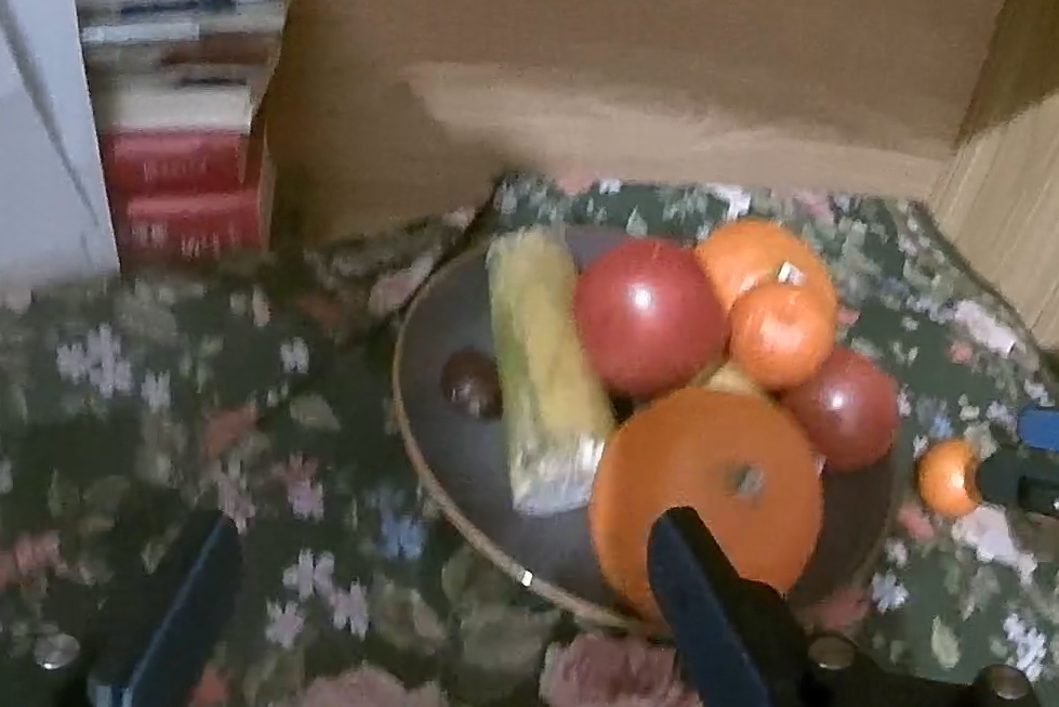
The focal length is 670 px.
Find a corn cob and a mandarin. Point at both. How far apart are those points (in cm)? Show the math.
Corn cob: at (544, 381), depth ≈ 19.7 cm
Mandarin: at (947, 475), depth ≈ 20.5 cm
Offset in the image plane ≈ 17.5 cm
Depth offset = 20.5 − 19.7 = 0.8 cm
Total distance = √(offset in the image plane² + depth offset²) = √(17.5² + 0.8²) = 17.5 cm
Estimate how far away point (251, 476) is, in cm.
20.6
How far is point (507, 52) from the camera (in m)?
0.338
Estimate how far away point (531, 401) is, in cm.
19.5
